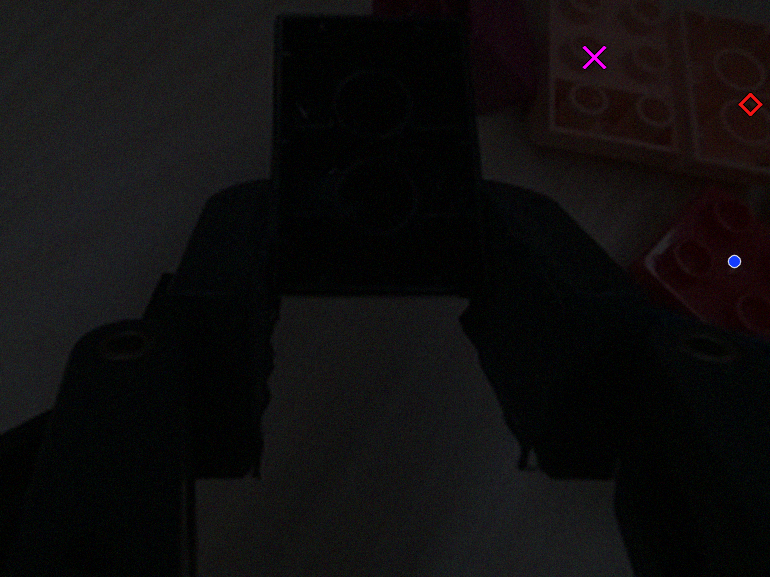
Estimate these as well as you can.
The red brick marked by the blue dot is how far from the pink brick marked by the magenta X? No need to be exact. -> 6 centimeters
